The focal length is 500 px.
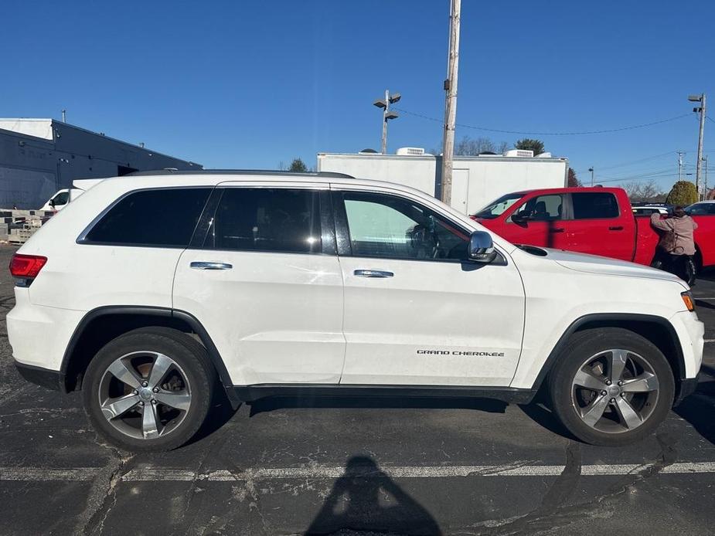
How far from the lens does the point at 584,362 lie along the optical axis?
351 cm

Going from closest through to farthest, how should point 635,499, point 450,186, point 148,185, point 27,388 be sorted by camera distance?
point 635,499 < point 148,185 < point 27,388 < point 450,186

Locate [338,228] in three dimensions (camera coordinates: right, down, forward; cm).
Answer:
(-13, -28, 350)

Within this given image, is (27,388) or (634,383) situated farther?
(27,388)

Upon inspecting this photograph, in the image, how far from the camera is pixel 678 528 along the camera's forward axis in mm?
2730

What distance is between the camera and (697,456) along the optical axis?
3.52 meters

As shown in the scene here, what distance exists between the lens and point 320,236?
3.47 metres

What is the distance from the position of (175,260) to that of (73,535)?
65.0 inches

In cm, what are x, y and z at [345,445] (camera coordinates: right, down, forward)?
(-8, 128, 365)

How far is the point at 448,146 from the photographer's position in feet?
36.3

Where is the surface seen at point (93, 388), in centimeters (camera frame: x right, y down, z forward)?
(-178, 81, 341)

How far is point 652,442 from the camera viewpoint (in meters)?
3.72

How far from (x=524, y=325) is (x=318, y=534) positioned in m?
1.86

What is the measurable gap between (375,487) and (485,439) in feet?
3.58

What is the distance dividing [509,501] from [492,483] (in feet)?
0.68

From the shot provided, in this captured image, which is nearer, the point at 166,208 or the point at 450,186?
the point at 166,208

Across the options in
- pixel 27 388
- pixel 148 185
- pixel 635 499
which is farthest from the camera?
pixel 27 388

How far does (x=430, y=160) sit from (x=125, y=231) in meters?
9.54

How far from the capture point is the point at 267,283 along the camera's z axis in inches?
131

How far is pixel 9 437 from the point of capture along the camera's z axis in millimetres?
3715

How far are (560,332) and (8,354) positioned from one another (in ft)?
18.9

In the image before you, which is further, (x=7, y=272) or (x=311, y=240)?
(x=7, y=272)

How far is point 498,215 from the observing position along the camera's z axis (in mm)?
9188
